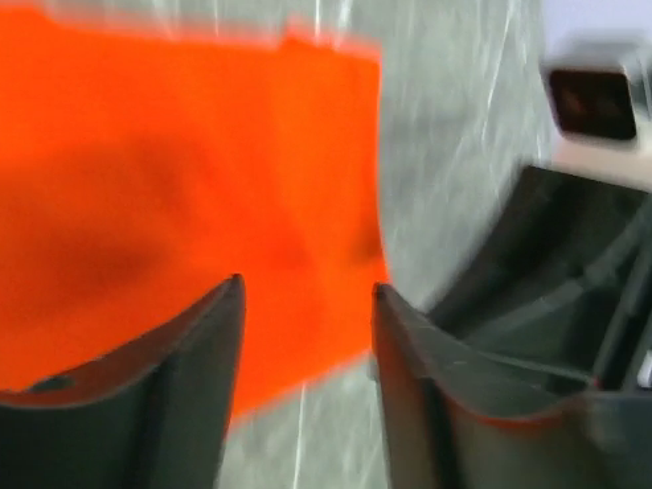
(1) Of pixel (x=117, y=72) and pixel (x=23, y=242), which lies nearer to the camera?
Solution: pixel (x=23, y=242)
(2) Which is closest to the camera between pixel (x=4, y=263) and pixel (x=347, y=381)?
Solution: pixel (x=4, y=263)
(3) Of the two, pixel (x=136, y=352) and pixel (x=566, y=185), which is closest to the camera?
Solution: pixel (x=136, y=352)
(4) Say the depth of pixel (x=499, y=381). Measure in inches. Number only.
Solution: 3
